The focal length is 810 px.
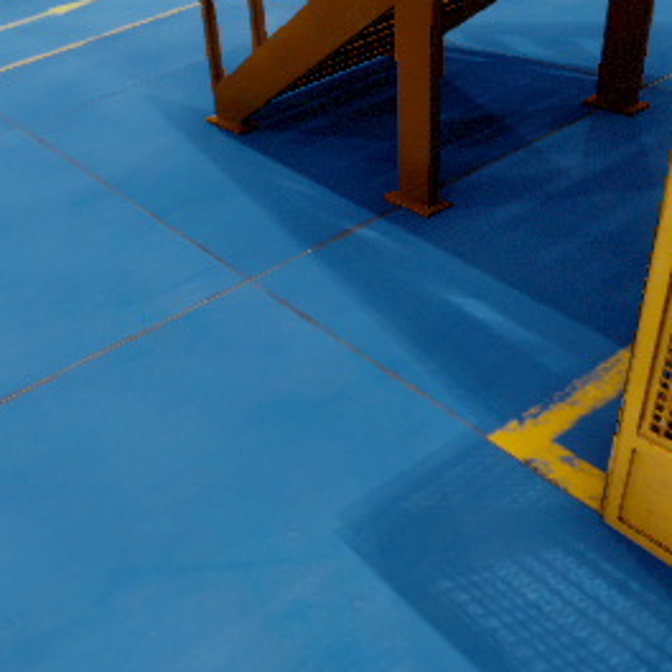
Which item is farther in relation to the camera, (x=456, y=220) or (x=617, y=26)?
(x=617, y=26)

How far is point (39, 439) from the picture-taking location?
412 centimetres

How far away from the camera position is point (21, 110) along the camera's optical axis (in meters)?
8.08

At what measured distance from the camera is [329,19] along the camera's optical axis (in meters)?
5.68

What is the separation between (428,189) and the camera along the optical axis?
5.72 m

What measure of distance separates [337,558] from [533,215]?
3.05 m

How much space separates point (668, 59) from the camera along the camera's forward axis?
768cm

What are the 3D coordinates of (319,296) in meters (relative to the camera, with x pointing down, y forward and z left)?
(-0.25, 5.07, 0.15)

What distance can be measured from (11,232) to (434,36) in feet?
11.0

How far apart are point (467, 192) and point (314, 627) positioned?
3.62 meters

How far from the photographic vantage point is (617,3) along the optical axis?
21.5 feet

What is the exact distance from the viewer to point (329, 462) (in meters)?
3.97

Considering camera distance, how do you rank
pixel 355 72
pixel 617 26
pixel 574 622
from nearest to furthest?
pixel 574 622 < pixel 617 26 < pixel 355 72

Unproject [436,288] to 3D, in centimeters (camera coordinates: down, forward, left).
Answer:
(-29, 508, -54)

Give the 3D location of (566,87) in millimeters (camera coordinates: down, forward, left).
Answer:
(-2104, 7372, -1830)

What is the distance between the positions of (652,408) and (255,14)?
4469 mm

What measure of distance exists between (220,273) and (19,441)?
1.81 meters

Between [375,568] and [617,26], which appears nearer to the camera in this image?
[375,568]

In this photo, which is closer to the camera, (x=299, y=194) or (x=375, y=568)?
(x=375, y=568)

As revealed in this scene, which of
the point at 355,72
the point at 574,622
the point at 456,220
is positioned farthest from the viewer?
the point at 355,72

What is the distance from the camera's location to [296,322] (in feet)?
16.0

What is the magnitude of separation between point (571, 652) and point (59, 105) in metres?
7.10

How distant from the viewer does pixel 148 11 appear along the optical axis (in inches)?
421
